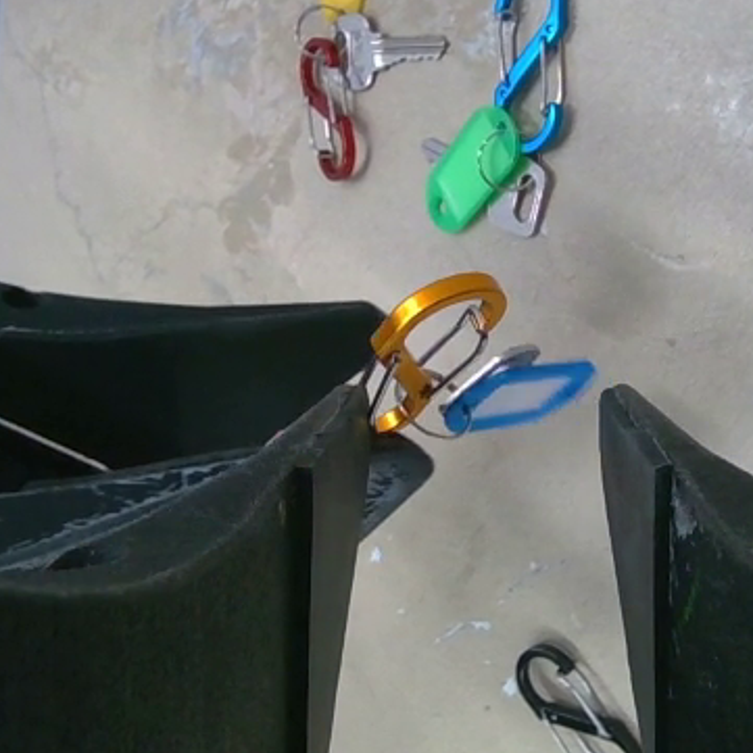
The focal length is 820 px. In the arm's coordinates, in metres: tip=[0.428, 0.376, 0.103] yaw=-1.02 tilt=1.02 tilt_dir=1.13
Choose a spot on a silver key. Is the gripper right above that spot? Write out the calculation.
Silver key: at (372, 53)
Where the gripper would land: (702, 351)
Error right in the image ≈ -0.117 m
Error up in the image ≈ 0.092 m
Image right, in the arm's axes = (cos(yaw), sin(yaw)) = (cos(-1.02), sin(-1.02)) = (0.523, -0.852)
Image up, in the arm's axes = (-sin(yaw), cos(yaw)) = (0.852, 0.523)
Move = error right × image right + error up × image up = -0.117 × (0.523, -0.852) + 0.092 × (0.852, 0.523) = (0.017, 0.148) m
New position = tip + move = (0.428, 0.376) + (0.017, 0.148) = (0.445, 0.524) m
Length of the move = √(0.017² + 0.148²) = 0.149 m
Lined up (within 0.02 m)? 0.149 ≥ 0.02, so no
